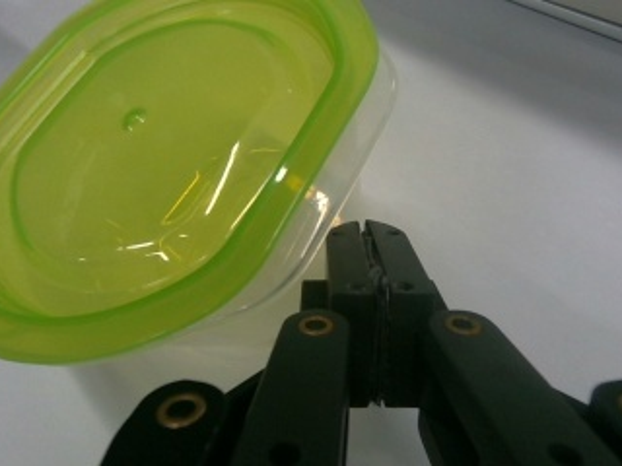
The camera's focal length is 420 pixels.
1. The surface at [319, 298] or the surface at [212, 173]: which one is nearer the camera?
surface at [319, 298]
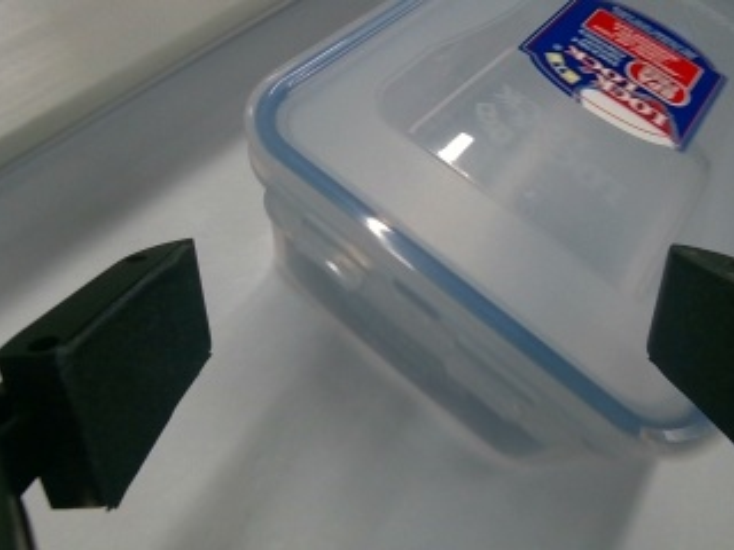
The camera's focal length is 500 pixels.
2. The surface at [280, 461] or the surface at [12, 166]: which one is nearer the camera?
surface at [280, 461]
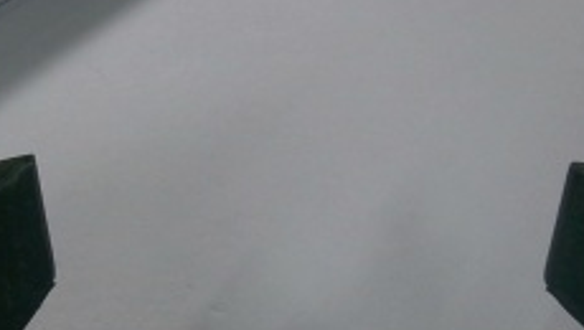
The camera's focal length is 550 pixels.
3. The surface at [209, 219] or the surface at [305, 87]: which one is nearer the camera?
surface at [209, 219]
